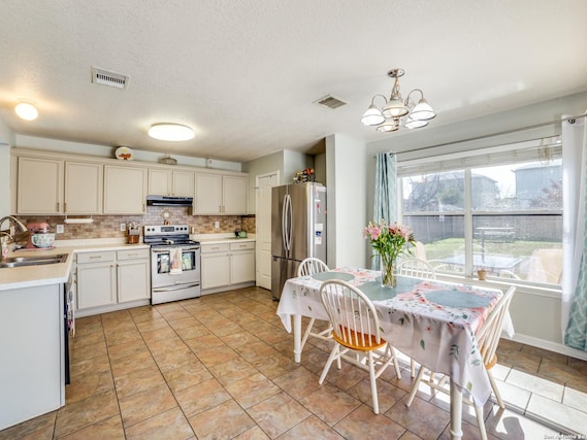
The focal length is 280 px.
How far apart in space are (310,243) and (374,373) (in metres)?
2.01

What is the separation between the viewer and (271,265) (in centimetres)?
459

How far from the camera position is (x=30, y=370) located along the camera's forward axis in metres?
1.91

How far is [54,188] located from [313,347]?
3.99m

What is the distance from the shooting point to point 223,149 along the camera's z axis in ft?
15.6

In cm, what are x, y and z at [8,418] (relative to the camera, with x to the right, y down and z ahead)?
(-183, 128, 184)

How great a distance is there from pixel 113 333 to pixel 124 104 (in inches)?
99.9

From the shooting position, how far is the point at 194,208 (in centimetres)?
500

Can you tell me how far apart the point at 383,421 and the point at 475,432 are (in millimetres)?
548

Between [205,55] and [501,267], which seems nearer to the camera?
[205,55]

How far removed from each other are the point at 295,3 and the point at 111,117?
2.69m

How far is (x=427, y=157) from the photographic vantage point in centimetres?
355

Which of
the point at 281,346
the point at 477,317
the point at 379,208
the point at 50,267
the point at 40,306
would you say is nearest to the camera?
the point at 477,317

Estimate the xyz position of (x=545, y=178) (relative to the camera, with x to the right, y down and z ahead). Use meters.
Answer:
(2.62, -0.43, 2.81)

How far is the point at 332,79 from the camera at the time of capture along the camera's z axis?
2317mm

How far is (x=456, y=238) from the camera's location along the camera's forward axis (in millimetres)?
3410

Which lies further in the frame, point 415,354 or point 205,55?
point 205,55

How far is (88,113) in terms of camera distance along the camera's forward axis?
3091 millimetres

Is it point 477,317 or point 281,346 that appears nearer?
point 477,317

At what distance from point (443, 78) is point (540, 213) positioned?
182 cm

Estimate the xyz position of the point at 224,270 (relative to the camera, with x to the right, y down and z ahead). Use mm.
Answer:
(-1218, 897, 4964)

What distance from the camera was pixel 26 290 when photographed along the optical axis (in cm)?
190

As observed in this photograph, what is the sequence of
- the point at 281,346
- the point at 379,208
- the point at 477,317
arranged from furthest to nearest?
the point at 379,208
the point at 281,346
the point at 477,317
